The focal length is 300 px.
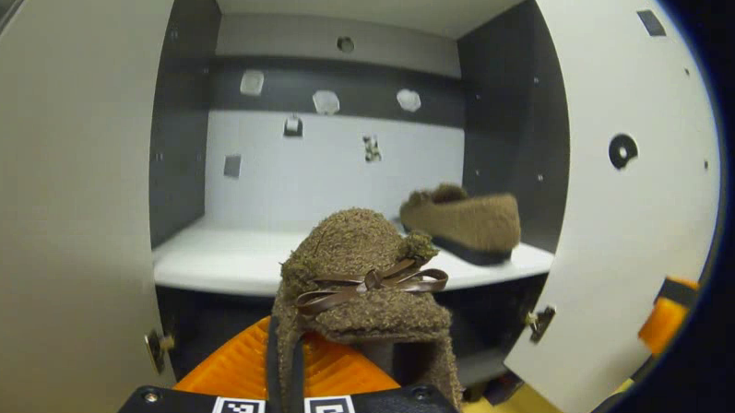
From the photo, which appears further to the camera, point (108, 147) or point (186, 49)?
point (186, 49)

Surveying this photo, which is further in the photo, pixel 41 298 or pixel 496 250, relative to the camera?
pixel 496 250

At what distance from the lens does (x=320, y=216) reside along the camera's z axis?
0.53 m

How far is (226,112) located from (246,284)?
0.36m

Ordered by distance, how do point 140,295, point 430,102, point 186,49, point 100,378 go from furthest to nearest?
point 430,102, point 186,49, point 140,295, point 100,378

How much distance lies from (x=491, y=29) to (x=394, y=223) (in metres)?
0.45

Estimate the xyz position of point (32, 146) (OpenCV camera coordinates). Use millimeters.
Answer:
(-134, -27, 58)

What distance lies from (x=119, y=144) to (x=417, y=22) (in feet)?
1.82

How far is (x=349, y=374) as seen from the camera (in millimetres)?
92

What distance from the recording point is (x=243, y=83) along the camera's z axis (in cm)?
43.0

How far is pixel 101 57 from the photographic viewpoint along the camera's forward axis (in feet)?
0.31

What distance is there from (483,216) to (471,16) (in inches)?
16.35

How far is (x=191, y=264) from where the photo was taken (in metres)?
0.23

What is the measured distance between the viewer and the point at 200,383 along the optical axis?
70 millimetres

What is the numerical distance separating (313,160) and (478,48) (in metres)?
0.41

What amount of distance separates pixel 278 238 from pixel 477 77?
0.48m

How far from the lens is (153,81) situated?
0.561 ft

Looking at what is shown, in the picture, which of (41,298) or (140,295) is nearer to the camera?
(41,298)

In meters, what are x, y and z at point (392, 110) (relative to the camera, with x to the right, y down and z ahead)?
(0.053, -0.197, 0.518)

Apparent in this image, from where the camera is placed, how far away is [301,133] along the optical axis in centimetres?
48.2

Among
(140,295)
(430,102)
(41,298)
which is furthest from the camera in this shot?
(430,102)

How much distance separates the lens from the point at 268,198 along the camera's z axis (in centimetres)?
49.5

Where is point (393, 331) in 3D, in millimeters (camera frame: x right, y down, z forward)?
(14, 58, 112)
